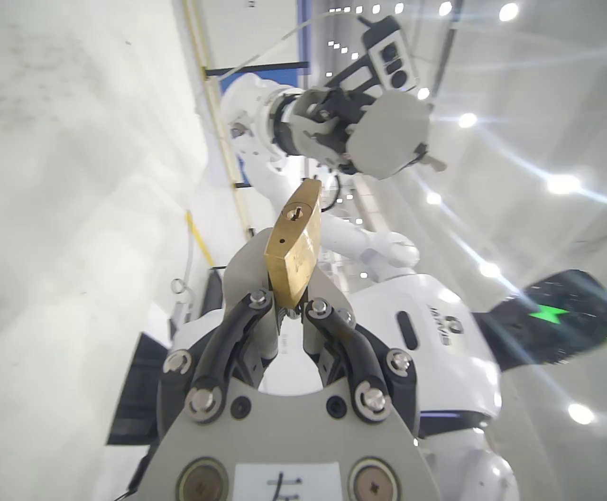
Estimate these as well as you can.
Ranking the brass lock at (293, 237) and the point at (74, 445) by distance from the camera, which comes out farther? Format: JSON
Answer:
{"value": "point at (74, 445)"}
